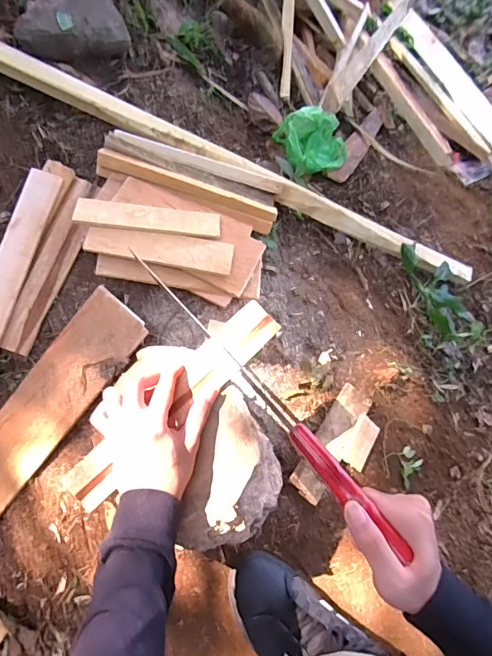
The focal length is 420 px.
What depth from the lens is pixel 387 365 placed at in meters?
0.701

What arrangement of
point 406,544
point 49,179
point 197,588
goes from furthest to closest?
point 49,179 > point 197,588 > point 406,544

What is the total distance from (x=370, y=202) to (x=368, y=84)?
0.374 metres

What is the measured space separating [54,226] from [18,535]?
461 millimetres

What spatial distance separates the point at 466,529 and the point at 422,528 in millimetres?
432

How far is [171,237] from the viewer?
0.632 meters

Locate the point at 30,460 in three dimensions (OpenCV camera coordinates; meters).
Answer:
(-0.312, 0.192, 0.610)

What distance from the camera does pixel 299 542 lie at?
0.591 m

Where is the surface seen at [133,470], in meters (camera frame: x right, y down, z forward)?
(-0.112, 0.141, 0.419)

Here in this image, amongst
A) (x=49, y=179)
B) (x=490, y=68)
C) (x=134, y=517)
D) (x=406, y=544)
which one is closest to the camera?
(x=406, y=544)

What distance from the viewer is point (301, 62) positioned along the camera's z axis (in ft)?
3.337

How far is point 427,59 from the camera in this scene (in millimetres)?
1381

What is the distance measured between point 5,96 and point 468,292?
0.937 m

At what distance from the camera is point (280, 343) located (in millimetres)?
661

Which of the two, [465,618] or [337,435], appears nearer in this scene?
[465,618]

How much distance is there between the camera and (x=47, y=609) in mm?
609

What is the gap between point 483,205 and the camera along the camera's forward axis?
3.590ft

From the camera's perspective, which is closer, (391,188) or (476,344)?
(476,344)

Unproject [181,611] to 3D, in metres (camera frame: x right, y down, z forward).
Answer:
(-0.085, 0.377, 0.560)

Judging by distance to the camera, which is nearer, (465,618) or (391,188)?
(465,618)

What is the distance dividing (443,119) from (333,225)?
2.336ft

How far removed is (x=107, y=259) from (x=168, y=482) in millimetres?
352

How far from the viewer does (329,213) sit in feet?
2.655
